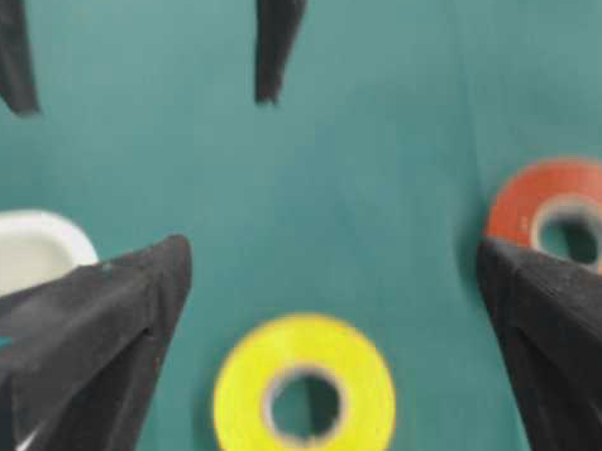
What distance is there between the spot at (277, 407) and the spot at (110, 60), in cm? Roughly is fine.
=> 20
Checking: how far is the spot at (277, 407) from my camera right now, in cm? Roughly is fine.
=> 35
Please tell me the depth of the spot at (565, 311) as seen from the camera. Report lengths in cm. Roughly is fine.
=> 12
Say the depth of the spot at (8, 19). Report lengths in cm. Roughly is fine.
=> 20
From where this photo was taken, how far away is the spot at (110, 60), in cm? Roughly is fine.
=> 42
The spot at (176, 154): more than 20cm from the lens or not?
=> Yes
